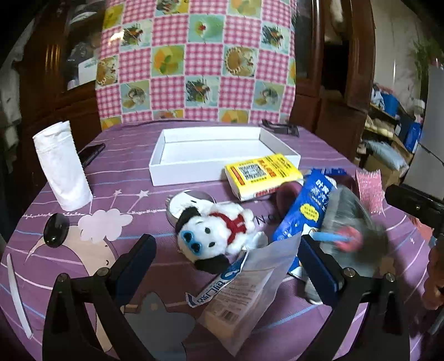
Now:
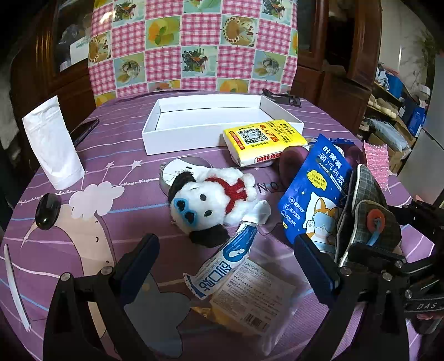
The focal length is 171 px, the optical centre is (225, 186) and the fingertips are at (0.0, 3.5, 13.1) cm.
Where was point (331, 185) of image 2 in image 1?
[323, 216]
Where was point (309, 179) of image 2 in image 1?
[302, 212]
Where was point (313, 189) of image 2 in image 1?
[305, 221]
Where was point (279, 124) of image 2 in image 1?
[276, 158]
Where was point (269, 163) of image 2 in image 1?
[267, 197]
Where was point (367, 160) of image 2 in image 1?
[359, 188]
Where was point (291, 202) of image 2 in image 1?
[284, 234]
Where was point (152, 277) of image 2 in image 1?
[159, 298]
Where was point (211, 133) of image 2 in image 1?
[214, 167]
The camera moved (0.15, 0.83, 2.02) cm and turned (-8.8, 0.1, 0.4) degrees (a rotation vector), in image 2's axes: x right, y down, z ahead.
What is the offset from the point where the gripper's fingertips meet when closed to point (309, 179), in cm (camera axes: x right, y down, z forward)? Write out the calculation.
In image 1: (302, 212)
Lens distortion: small
Corrected for the turn = (302, 212) rotated by (8.8, -0.1, -0.4) degrees = (301, 185)
Parallax in x = 301 − 309 = -8 px, too small to triangulate
Estimated depth ≈ 15.2 cm
Right of the camera ≈ 8.1 cm
Down from the camera ≈ -0.7 cm
Offset = (right, down, depth) − fingertips = (8.1, -0.7, 15.2) − (0.0, 3.5, 13.1) = (8.1, -4.2, 2.1) cm
Would closing now pinch that exact spot? no
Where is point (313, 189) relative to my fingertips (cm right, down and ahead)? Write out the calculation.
In image 1: (305, 221)
Lens distortion: too large to triangulate
Estimated depth ≈ 15.0 cm
Right of the camera ≈ 8.5 cm
Down from the camera ≈ 0.3 cm
Offset = (right, down, depth) − fingertips = (8.5, 0.3, 15.0) − (0.0, 3.5, 13.1) = (8.5, -3.2, 1.9) cm
Would closing now pinch that exact spot? no
